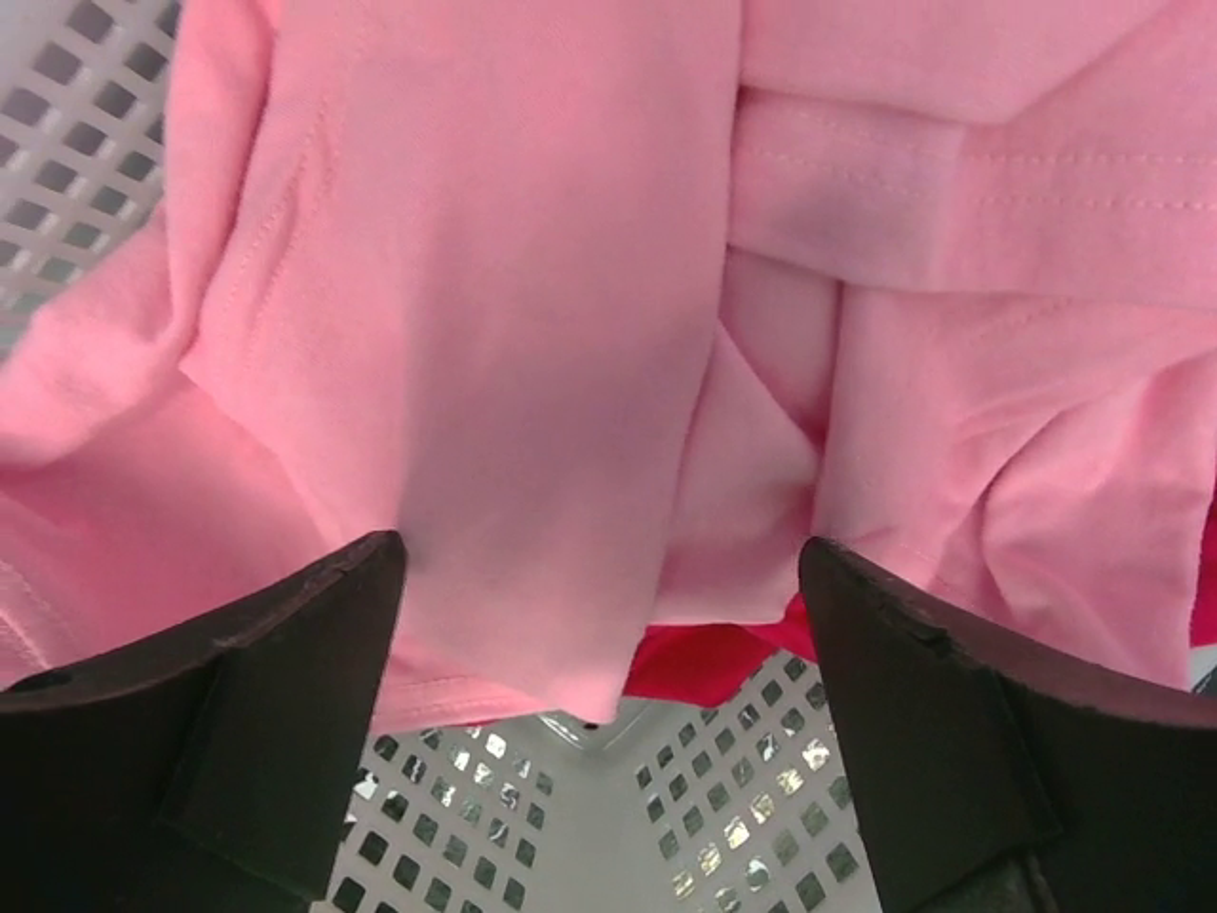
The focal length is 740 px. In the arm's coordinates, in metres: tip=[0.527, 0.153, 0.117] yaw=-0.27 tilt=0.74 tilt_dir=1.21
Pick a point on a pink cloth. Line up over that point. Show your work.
Pink cloth: pixel (567, 309)
Going straight down, the gripper lands at: (600, 555)
Error right in the picture ≈ -0.007 m
Error up in the picture ≈ 0.049 m
Picture right, in the arm's axes = (cos(yaw), sin(yaw)) = (cos(-0.27), sin(-0.27)) = (0.964, -0.267)
Picture up, in the arm's axes = (-sin(yaw), cos(yaw)) = (0.267, 0.964)
Move = error right × picture right + error up × picture up = -0.007 × (0.964, -0.267) + 0.049 × (0.267, 0.964) = (0.006, 0.049) m
New position = tip + move = (0.527, 0.153) + (0.006, 0.049) = (0.533, 0.202) m
Length of the move = √(0.006² + 0.049²) = 0.049 m
Lined up before moving (within 0.02 m)? 0.049 ≥ 0.02, so no
